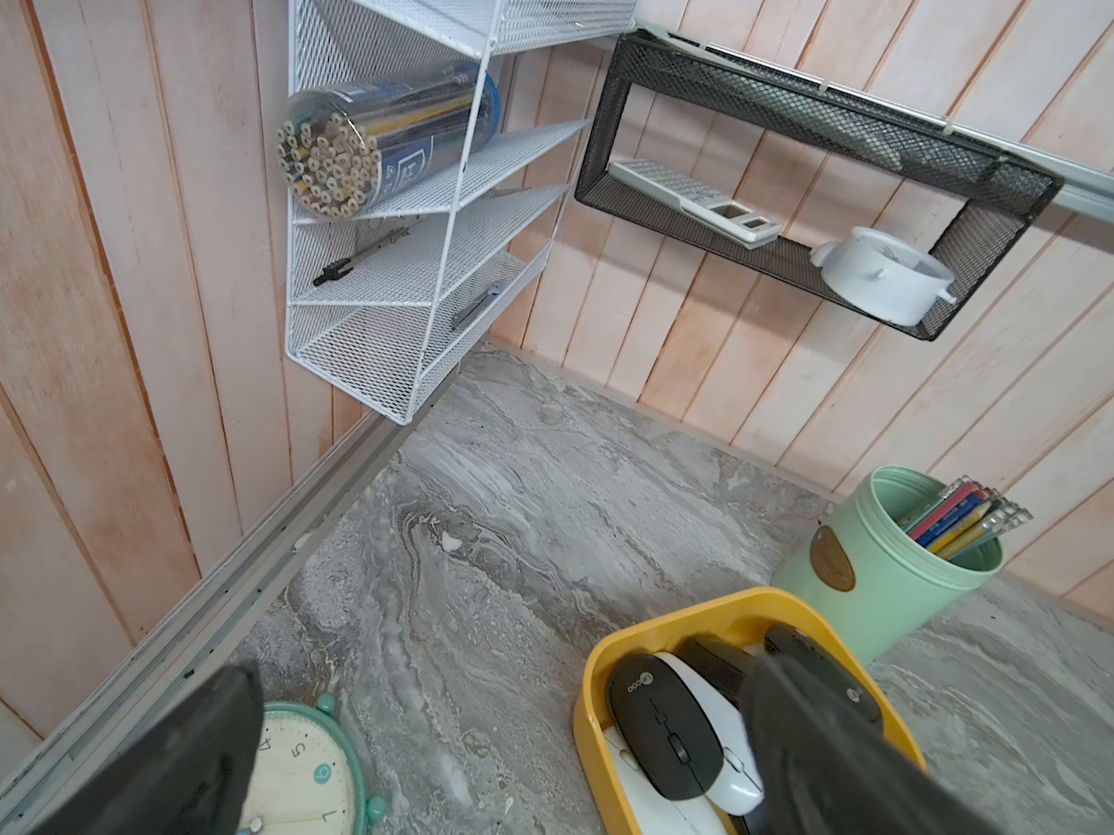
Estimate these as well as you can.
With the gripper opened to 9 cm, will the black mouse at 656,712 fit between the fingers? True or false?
true
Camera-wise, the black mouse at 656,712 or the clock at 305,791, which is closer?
clock
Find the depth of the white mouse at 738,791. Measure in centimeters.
35.3
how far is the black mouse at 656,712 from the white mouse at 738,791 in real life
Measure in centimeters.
6.6
